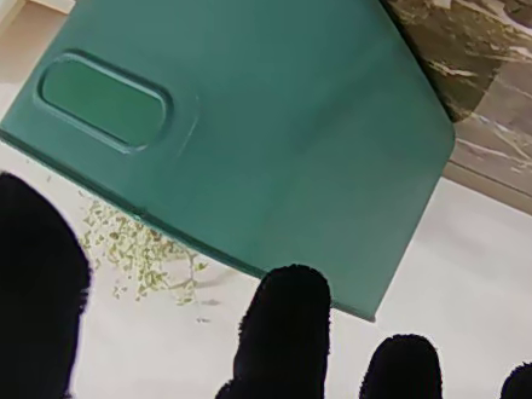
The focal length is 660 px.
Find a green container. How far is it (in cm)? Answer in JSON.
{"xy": [229, 104], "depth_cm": 28.0}
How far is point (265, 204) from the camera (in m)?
0.302
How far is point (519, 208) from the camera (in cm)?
61.6
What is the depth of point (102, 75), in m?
0.296
